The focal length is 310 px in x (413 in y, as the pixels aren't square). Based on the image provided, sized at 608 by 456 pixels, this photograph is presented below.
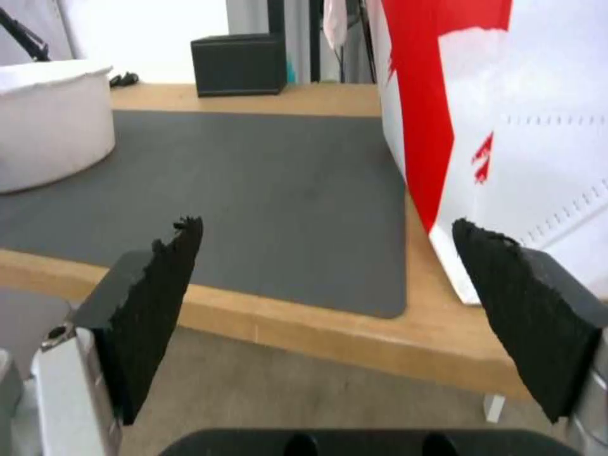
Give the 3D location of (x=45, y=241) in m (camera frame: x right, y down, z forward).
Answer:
(-0.268, 0.011, 0.317)

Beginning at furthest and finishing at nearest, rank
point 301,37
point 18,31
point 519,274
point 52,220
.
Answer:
point 301,37 → point 18,31 → point 52,220 → point 519,274

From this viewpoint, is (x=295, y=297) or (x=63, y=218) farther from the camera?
(x=63, y=218)

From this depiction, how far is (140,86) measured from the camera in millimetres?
896

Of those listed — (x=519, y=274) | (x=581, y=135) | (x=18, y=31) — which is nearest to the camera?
(x=519, y=274)

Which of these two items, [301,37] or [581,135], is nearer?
[581,135]

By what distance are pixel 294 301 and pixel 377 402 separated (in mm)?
926

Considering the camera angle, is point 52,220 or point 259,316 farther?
point 52,220

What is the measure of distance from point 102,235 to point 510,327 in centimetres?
35.5

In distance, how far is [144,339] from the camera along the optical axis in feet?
0.280

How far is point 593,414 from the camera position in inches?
2.89

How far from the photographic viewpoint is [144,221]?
0.336m

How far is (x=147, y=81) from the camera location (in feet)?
3.129

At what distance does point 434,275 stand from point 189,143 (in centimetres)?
40.3

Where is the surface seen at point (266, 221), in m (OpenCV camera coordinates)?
(-0.040, -0.005, 0.327)

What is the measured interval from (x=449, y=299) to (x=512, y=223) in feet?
0.211

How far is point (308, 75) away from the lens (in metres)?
1.478

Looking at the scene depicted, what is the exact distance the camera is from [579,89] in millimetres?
168

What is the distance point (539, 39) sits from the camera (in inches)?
6.43

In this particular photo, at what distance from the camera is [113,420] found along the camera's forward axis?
73 mm

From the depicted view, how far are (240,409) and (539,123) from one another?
1.079m

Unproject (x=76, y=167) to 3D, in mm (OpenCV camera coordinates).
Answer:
(-304, -61, 410)

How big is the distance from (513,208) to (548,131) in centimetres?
3.9
